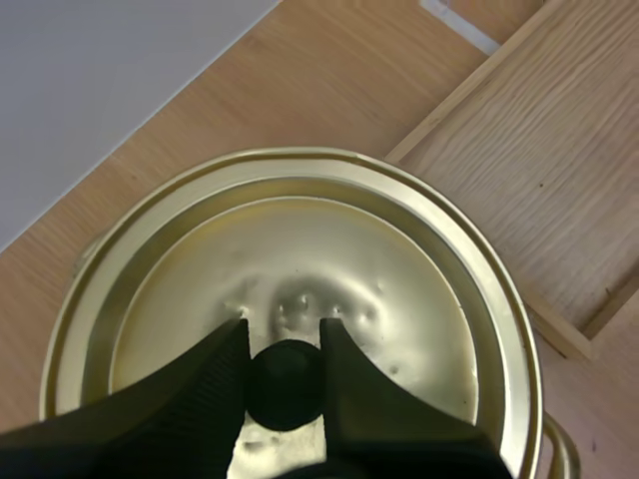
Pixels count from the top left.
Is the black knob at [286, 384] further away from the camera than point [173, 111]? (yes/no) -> No.
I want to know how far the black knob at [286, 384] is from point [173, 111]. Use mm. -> 231 mm.
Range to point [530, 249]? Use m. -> 0.233 m.
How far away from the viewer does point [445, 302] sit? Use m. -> 0.161 m.
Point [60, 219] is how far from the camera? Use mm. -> 265 mm.
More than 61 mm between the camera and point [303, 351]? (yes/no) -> Yes.
